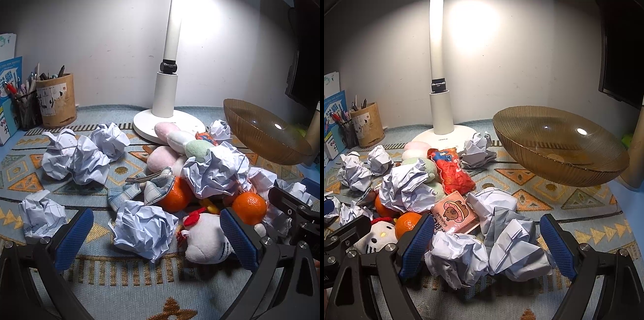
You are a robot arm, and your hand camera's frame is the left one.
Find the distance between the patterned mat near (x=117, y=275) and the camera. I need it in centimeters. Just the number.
10.4
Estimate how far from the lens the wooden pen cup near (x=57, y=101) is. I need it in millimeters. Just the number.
258
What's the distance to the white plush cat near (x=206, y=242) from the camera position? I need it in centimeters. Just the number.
10.2
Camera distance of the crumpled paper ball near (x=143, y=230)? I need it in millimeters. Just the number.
111
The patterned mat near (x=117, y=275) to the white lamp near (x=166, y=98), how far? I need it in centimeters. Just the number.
31.9
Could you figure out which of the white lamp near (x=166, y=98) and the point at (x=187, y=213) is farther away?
white lamp near (x=166, y=98)
